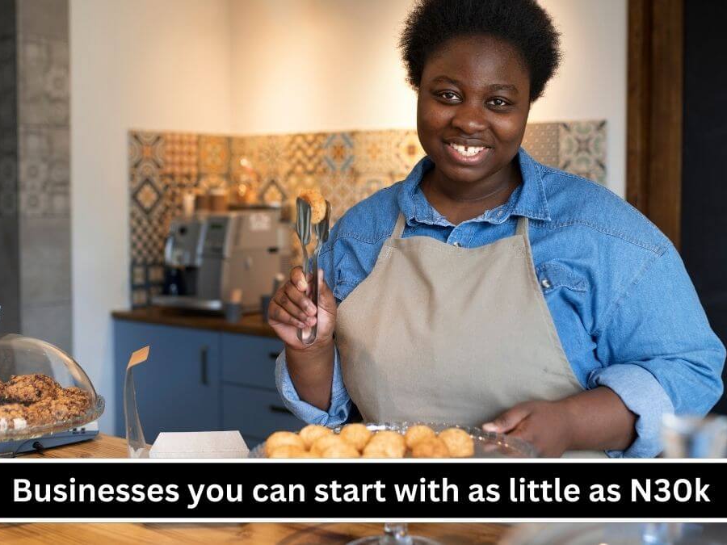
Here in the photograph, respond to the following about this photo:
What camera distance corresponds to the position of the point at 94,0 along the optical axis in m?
3.90

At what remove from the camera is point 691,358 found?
1514 millimetres

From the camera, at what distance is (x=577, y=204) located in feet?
5.36

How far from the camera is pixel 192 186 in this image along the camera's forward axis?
4374 mm

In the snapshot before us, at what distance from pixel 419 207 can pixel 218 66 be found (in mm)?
2923

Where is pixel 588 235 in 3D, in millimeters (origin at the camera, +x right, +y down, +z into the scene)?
(371, -61, 1599)

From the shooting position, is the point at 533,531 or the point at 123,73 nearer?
the point at 533,531

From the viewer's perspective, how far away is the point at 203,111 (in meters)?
4.39

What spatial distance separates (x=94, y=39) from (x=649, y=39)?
214 cm

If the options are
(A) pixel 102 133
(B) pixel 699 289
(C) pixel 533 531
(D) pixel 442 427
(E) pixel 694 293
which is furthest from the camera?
(A) pixel 102 133

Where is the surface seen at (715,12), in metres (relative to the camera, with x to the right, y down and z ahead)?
(1.16, -0.86, 3.18)

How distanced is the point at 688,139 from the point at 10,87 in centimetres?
247

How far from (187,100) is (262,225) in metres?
0.71

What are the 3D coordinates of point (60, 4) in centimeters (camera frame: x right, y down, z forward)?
(-116, -103, 377)

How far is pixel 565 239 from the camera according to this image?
1.61 metres

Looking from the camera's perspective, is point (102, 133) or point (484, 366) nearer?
point (484, 366)

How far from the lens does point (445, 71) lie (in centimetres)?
162

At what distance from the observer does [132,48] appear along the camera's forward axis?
13.3ft

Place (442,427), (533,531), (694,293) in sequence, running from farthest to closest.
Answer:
(694,293) > (442,427) > (533,531)

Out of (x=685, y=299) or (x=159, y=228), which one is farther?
(x=159, y=228)

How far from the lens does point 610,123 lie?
3407mm

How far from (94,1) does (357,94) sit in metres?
1.11

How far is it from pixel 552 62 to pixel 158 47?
2.79m
